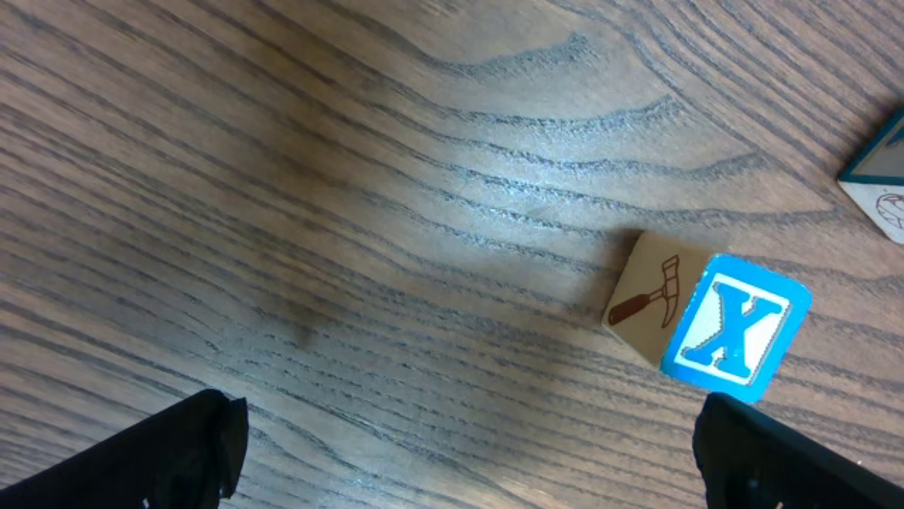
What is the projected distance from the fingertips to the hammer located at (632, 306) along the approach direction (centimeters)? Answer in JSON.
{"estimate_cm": 3.4}
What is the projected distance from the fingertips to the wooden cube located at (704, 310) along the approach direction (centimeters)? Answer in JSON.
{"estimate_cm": 1.8}
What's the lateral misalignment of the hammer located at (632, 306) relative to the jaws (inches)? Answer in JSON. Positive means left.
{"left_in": -1.9}
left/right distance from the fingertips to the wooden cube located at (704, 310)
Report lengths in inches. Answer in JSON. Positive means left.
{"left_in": -2.3}
